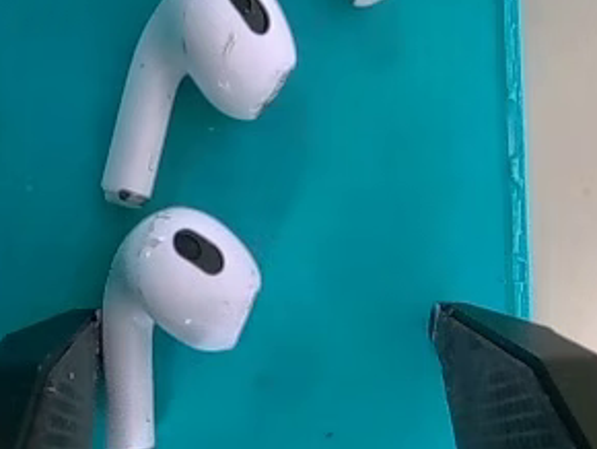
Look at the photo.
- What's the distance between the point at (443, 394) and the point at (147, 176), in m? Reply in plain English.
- Straight-line distance, the point at (443, 394) to the point at (147, 176): 0.050 m.
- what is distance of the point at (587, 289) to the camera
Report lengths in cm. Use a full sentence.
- Looking through the camera, the point at (587, 289) is about 12.2 cm away.
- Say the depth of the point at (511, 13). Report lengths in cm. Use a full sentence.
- From where the picture was taken, the point at (511, 13) is about 11.9 cm away.
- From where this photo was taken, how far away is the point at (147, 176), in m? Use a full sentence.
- Looking through the camera, the point at (147, 176) is about 0.105 m away.
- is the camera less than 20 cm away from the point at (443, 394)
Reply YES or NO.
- YES
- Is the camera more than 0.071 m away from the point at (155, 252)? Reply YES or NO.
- YES
